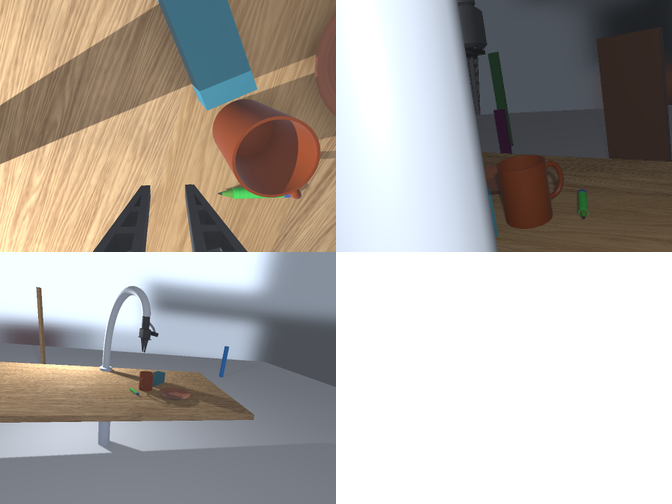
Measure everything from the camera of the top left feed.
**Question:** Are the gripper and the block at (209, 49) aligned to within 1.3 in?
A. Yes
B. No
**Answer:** B

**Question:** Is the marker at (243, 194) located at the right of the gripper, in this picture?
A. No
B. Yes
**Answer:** B

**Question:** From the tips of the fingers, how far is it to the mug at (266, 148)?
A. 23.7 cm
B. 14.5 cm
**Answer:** A

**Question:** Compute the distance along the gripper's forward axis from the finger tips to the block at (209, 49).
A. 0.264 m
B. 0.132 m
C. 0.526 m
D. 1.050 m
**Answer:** B

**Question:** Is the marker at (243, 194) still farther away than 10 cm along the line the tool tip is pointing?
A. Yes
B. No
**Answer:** A

